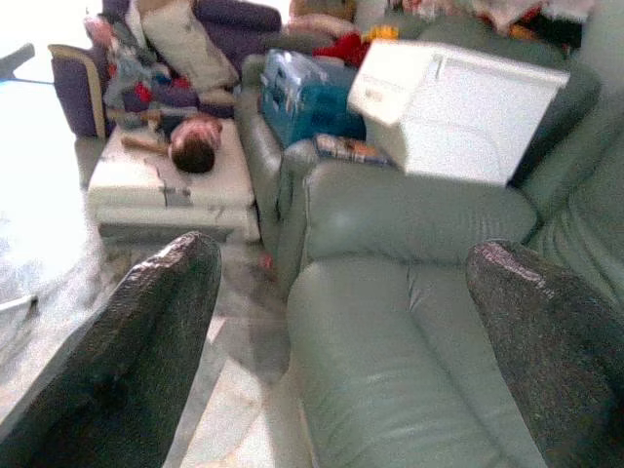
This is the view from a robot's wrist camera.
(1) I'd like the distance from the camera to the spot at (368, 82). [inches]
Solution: approx. 43.3 in
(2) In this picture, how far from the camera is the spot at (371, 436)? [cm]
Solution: approx. 58.1 cm
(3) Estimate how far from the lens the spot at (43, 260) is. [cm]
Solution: approx. 131.8 cm
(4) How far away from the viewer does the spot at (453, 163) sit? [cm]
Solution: approx. 100.0 cm
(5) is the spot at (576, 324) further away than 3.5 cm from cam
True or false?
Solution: true
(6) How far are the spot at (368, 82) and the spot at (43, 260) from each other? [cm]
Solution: approx. 119.1 cm
